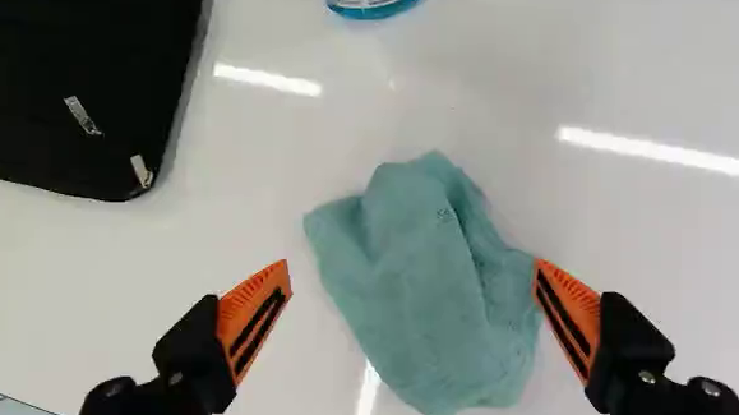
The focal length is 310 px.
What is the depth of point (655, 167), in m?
0.288
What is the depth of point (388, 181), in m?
0.245
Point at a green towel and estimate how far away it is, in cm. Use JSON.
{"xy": [419, 273], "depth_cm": 23.5}
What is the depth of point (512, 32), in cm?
30.5
